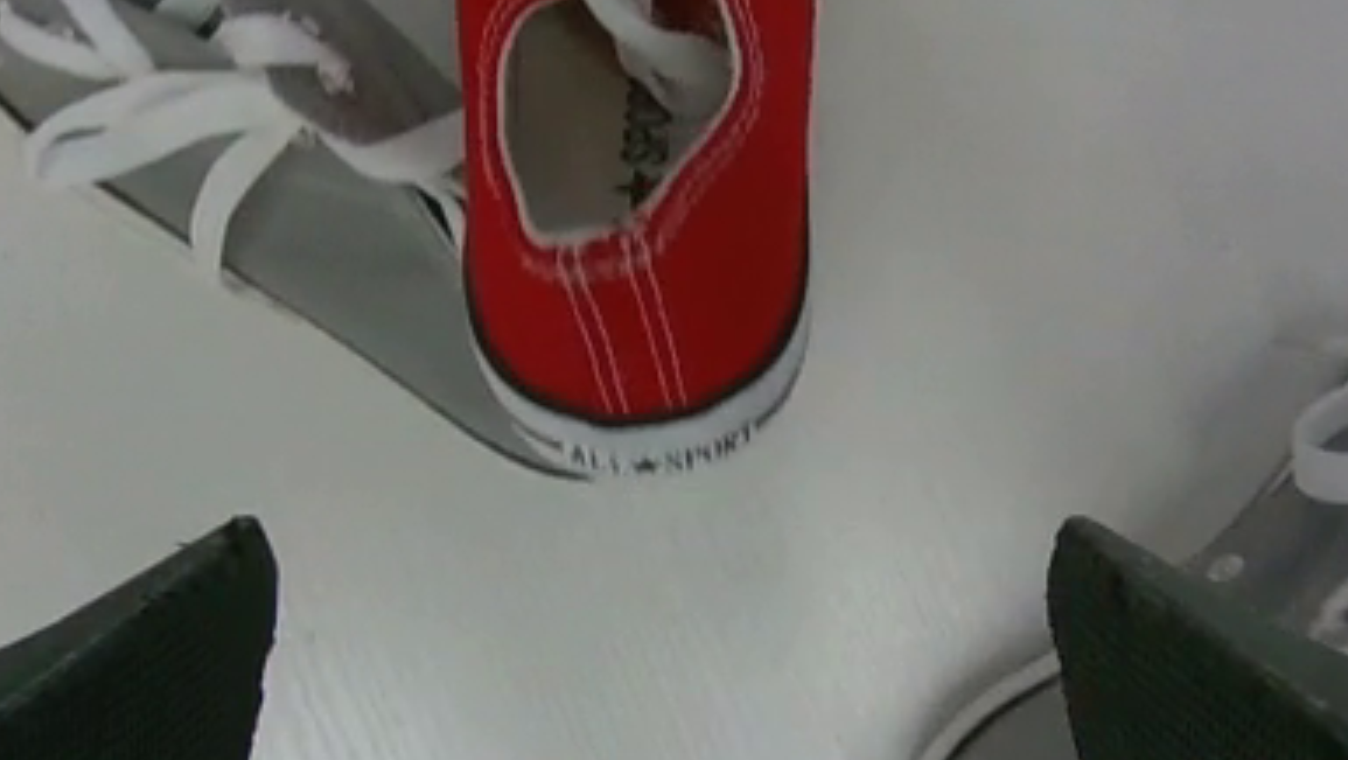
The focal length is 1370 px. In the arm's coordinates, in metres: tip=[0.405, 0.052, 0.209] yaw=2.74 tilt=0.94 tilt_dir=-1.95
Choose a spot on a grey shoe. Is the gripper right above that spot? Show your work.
Grey shoe: at (208, 96)
Where the gripper would land: (686, 504)
Offset right in the picture ~ -0.096 m
Offset up in the picture ~ 0.086 m
Picture right, in the arm's axes = (cos(yaw), sin(yaw)) = (cos(2.74), sin(2.74)) = (-0.920, 0.391)
Picture up, in the arm's axes = (-sin(yaw), cos(yaw)) = (-0.391, -0.920)
Move = offset right * picture right + offset up * picture up = -0.096 * (-0.920, 0.391) + 0.086 * (-0.391, -0.920) = (0.055, -0.117) m
Goal = tip + move = (0.405, 0.052) + (0.055, -0.117) = (0.460, -0.065) m
Length of the move = sqrt(0.055**2 + (-0.117)**2) = 0.129 m
Lined up (within 0.02 m)? 0.129 >= 0.02, so no
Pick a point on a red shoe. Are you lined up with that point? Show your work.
Red shoe: at (628, 43)
Where the gripper would land: (686, 504)
Offset right in the picture ~ -0.007 m
Offset up in the picture ~ 0.084 m
Picture right, in the arm's axes = (cos(yaw), sin(yaw)) = (cos(2.74), sin(2.74)) = (-0.920, 0.391)
Picture up, in the arm's axes = (-sin(yaw), cos(yaw)) = (-0.391, -0.920)
Move = offset right * picture right + offset up * picture up = -0.007 * (-0.920, 0.391) + 0.084 * (-0.391, -0.920) = (-0.026, -0.080) m
Goal = tip + move = (0.405, 0.052) + (-0.026, -0.080) = (0.379, -0.028) m
Length of the move = sqrt((-0.026)**2 + (-0.080)**2) = 0.084 m
Lined up (within 0.02 m)? 0.084 >= 0.02, so no
